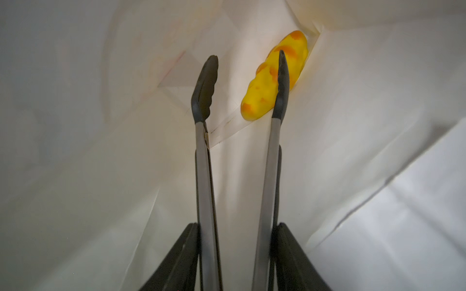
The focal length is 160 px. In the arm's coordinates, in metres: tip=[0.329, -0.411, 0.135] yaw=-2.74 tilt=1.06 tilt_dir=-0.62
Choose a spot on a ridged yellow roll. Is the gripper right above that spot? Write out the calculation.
Ridged yellow roll: at (258, 102)
Going straight down, the gripper lands at: (235, 234)
Gap right in the picture ≈ -0.030 m, after correcting for the viewing angle (in raw pixels, the point is right of the landing spot)
Gap up in the picture ≈ 0.137 m
Picture right, in the arm's axes = (cos(yaw), sin(yaw)) = (cos(-2.74), sin(-2.74)) = (-0.920, -0.391)
Picture up, in the arm's axes = (-sin(yaw), cos(yaw)) = (0.391, -0.920)
Move = gap right * picture right + gap up * picture up = -0.030 * (-0.920, -0.391) + 0.137 * (0.391, -0.920) = (0.081, -0.114) m
New position = tip + move = (0.329, -0.411) + (0.081, -0.114) = (0.410, -0.525) m
Distance to move = sqrt(0.081^2 + (-0.114)^2) = 0.140 m
Lined up (within 0.02 m)? 0.140 >= 0.02, so no
